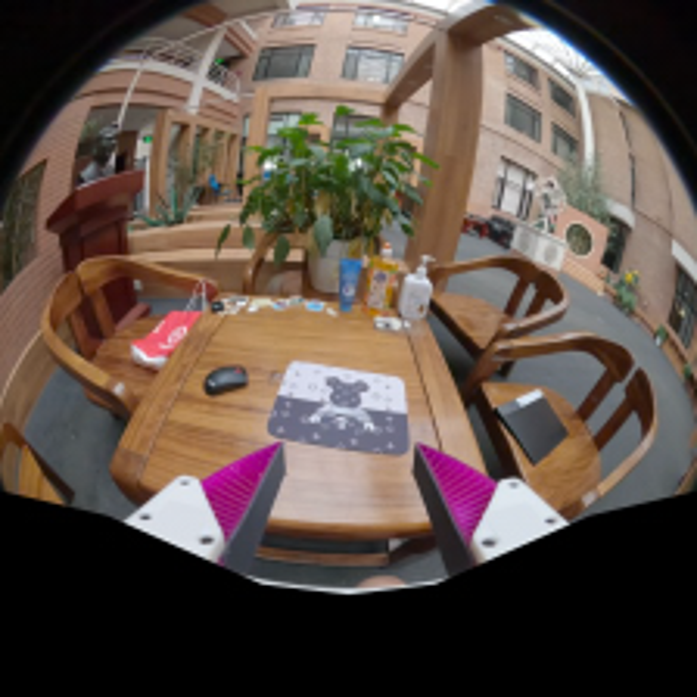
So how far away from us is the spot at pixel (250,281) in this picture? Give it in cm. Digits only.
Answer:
107.1
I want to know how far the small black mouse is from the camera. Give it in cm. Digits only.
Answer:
49.6
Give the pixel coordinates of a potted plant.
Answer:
(325,188)
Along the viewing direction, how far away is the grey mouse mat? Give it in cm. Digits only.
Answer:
51.5
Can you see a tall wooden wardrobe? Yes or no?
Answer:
No.
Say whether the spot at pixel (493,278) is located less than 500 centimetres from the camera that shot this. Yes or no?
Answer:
Yes.
